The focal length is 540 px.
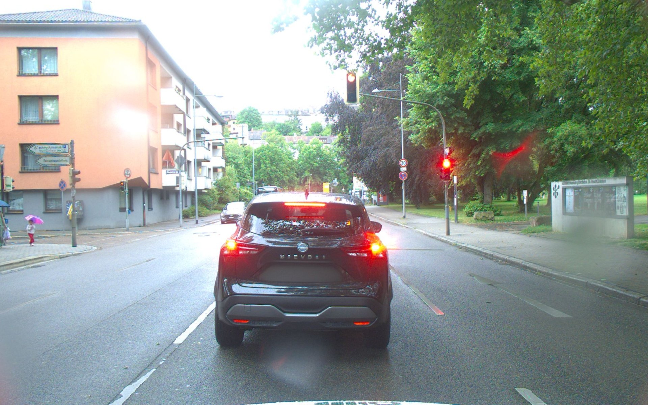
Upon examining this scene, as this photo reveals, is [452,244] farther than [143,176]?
No

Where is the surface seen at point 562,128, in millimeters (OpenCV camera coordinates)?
(11651, -3391, 27233)

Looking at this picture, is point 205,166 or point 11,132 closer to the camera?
point 11,132

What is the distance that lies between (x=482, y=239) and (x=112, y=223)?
23277 millimetres

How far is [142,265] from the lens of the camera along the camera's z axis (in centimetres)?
1392

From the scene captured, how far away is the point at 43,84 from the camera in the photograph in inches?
1296

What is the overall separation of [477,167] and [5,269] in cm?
2724

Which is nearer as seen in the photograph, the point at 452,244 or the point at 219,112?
the point at 452,244

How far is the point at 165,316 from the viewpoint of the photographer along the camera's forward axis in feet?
23.7

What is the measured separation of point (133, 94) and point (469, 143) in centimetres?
2104

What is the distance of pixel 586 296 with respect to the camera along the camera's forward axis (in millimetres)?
9162

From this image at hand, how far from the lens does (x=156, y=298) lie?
866 centimetres

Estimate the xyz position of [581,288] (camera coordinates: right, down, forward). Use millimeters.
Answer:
(4621, 1554, 9984)

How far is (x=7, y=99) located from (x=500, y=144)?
97.4 feet

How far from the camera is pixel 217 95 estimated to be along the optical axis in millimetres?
39097

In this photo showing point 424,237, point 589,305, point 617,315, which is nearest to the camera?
point 617,315

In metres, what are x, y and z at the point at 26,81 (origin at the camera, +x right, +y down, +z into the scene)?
(-18.24, -6.79, 32.85)

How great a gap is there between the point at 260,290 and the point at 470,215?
31126 millimetres

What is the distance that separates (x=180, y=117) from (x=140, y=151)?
13.1 m

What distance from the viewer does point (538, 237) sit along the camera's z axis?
64.0 feet

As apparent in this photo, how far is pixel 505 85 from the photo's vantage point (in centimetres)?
3194

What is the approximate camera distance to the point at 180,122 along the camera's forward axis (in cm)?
4583

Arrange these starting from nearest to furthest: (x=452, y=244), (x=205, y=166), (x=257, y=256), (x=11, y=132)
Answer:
1. (x=257, y=256)
2. (x=452, y=244)
3. (x=11, y=132)
4. (x=205, y=166)
